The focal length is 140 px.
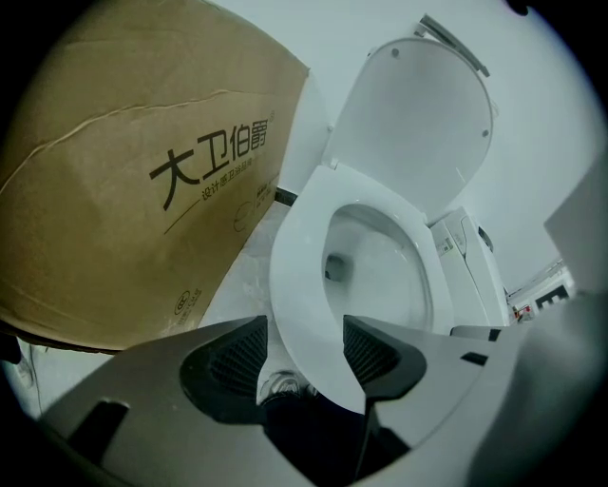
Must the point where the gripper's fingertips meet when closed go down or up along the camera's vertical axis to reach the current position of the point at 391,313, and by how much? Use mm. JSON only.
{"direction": "down", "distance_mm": 106}

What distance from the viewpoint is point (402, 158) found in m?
0.27

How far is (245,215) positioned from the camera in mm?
484

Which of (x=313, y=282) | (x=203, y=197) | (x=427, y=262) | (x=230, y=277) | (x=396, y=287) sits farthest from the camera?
(x=230, y=277)

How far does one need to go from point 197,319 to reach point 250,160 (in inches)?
19.50

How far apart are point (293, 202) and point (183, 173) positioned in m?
0.68

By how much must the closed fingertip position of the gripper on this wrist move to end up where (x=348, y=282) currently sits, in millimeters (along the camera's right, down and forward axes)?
(120, 61, 310)

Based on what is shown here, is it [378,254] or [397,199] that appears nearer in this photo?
[397,199]

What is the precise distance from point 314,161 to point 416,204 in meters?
0.48

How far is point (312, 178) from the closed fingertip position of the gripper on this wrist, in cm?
23.8

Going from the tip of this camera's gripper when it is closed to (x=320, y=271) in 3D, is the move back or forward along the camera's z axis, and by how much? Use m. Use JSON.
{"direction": "forward", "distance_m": 0.059}

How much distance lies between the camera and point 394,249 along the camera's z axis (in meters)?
0.36

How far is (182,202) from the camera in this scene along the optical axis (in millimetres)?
186

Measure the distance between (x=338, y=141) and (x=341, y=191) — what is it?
0.13m

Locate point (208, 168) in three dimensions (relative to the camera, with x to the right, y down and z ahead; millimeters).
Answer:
(-176, -138, 213)

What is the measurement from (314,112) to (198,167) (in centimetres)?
53.2

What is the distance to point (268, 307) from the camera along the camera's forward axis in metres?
0.49

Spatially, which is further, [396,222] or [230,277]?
[230,277]

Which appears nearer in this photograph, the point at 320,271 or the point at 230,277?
the point at 320,271

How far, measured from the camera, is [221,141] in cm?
20.8

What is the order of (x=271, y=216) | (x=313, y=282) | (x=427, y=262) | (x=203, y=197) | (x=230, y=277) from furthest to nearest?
(x=271, y=216) → (x=230, y=277) → (x=427, y=262) → (x=203, y=197) → (x=313, y=282)

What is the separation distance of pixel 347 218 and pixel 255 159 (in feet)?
1.02

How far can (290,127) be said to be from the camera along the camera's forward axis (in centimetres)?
49.6

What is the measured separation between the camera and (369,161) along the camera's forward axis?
29.4 cm

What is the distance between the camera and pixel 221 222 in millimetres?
339

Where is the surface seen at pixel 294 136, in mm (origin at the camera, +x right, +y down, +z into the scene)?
(-49, -480, 546)

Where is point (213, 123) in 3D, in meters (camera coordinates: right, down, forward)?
(-0.150, -0.197, 0.167)
